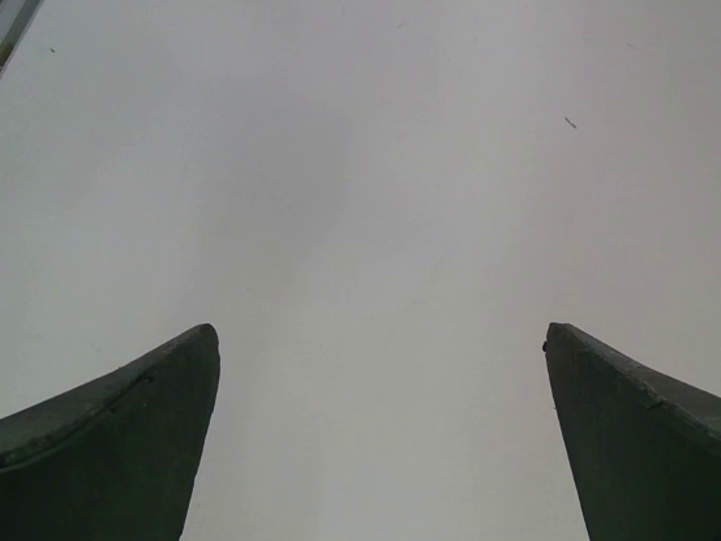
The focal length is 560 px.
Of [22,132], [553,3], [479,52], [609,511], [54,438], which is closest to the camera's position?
[54,438]

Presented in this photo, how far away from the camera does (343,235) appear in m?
0.386

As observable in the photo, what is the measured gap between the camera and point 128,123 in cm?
37.5

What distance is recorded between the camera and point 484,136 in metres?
0.431

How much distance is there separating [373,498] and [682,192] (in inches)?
13.95

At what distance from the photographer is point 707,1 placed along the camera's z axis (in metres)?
0.530

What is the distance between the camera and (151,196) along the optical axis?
36.5 cm

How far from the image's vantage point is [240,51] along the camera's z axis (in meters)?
0.405

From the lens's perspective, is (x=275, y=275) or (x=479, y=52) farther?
(x=479, y=52)

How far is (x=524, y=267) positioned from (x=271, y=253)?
18.3 centimetres

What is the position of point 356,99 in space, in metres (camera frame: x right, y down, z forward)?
(-0.002, -0.126, 0.415)

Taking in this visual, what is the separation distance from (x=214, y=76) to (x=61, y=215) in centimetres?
13.7

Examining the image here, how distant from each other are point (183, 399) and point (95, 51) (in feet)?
1.118

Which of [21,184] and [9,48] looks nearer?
[21,184]

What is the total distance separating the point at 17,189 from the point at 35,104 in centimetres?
5.8

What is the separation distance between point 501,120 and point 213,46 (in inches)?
8.73

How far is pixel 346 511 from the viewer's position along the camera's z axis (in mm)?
341

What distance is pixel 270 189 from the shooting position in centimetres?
38.4

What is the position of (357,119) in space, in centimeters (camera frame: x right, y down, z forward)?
(-0.2, -11.0, 41.1)

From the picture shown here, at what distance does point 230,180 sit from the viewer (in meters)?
0.379

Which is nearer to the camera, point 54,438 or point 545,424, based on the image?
point 54,438

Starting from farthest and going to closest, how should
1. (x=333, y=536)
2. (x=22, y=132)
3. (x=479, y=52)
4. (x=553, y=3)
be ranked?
(x=553, y=3), (x=479, y=52), (x=22, y=132), (x=333, y=536)

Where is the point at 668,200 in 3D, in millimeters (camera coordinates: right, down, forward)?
(257, -59, 454)
